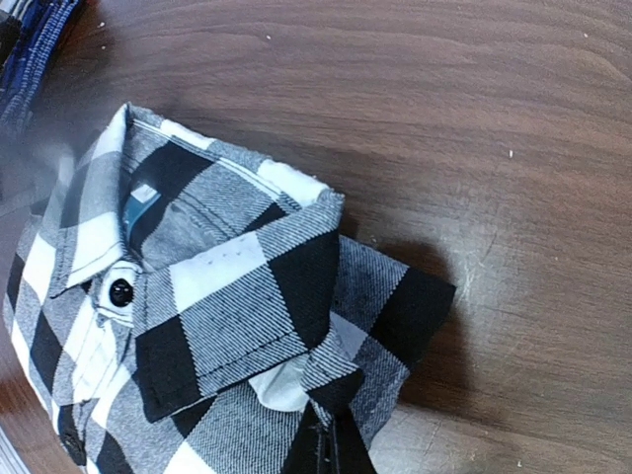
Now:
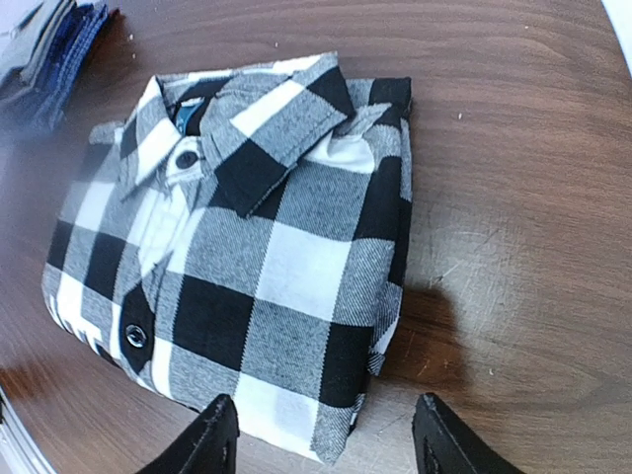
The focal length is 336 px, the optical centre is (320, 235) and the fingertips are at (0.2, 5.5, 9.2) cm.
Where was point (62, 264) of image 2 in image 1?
[15, 307]
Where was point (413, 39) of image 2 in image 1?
[448, 38]
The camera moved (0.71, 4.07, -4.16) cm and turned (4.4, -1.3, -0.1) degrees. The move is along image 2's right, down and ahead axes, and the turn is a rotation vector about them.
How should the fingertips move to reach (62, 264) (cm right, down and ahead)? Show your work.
In image 1: (15, 307)
Lens distortion: too large to triangulate
Estimated depth: about 19.5 cm
Right of the camera: about -19.0 cm
Down from the camera: about 2.1 cm
Offset = (right, down, depth) - fingertips = (-19.0, 2.1, 19.5) - (0.2, 5.5, 9.2) = (-19.2, -3.4, 10.3) cm
Between the fingers? no
